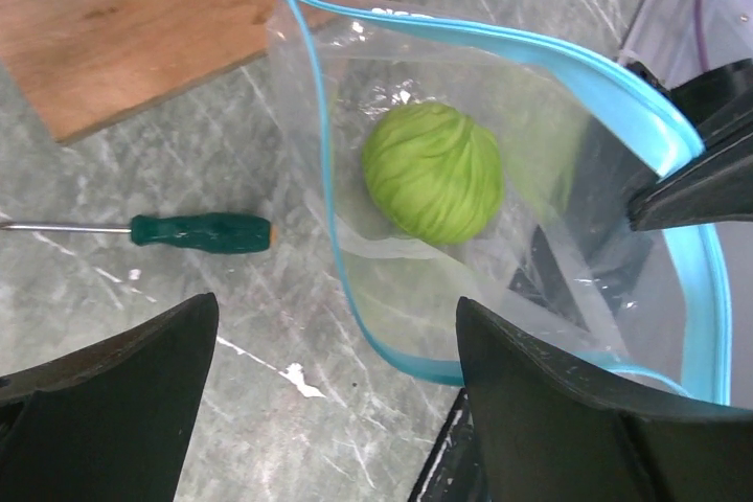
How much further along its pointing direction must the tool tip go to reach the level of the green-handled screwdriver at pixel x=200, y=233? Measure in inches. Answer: Approx. 4.2 in
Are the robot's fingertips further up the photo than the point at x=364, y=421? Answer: Yes
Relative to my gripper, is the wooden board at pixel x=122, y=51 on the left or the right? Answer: Left
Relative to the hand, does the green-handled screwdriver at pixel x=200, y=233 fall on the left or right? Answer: Left
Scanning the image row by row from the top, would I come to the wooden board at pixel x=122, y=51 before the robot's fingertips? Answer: Yes
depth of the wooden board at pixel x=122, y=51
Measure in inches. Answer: Approx. 11.1 in
